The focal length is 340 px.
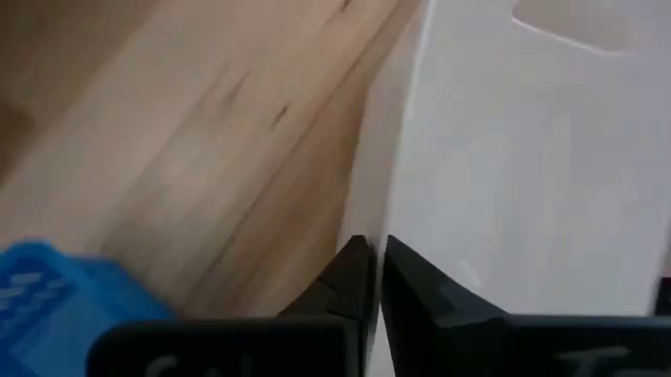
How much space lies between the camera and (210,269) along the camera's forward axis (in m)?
0.176

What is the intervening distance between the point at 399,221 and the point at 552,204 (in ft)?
0.322

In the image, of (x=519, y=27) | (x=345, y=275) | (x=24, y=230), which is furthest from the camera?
(x=519, y=27)

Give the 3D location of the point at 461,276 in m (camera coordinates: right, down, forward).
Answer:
(0.071, 0.049, 0.196)

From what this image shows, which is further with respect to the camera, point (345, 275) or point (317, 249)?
point (317, 249)

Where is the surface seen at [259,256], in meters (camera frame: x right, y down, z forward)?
(-0.042, 0.034, 0.181)

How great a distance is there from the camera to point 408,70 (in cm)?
18.6

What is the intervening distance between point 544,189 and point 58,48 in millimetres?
272

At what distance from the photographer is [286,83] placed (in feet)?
0.610

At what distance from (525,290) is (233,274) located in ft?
0.559

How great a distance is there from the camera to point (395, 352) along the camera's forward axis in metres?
0.082

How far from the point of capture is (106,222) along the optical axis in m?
0.165

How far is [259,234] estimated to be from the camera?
0.595 ft

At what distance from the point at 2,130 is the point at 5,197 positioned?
3.1 centimetres

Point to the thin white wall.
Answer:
(373,199)

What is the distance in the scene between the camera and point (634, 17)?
214 mm

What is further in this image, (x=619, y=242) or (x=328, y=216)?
(x=619, y=242)

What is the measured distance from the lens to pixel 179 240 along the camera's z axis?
0.566 feet
